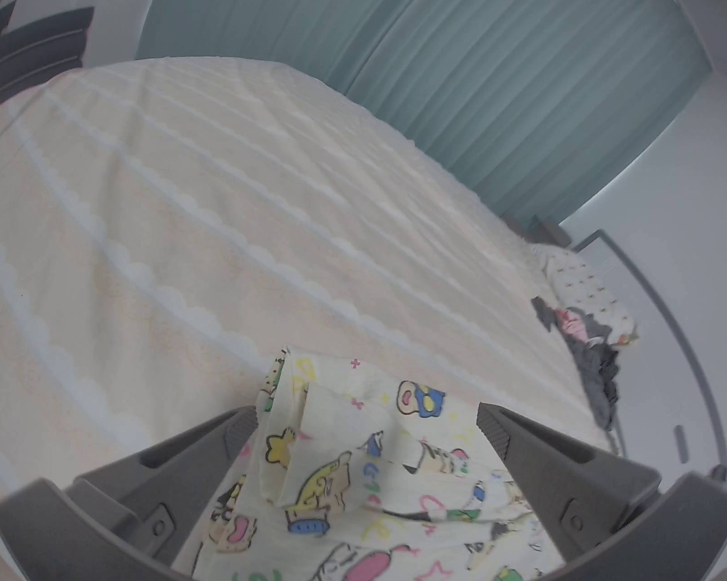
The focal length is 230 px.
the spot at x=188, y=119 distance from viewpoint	0.231 meters
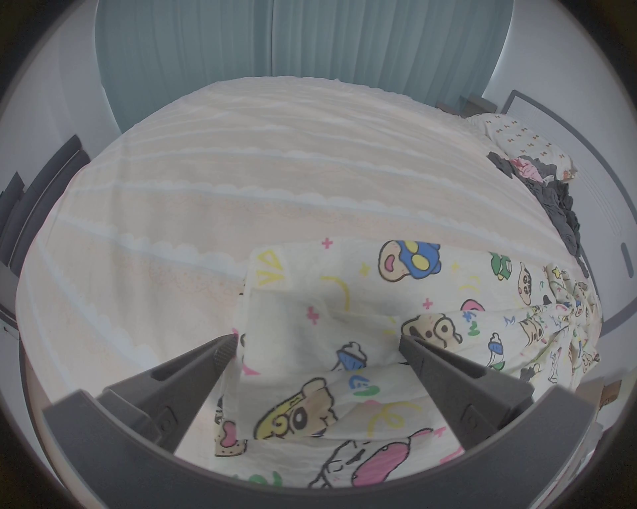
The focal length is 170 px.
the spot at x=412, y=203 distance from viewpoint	0.158 meters
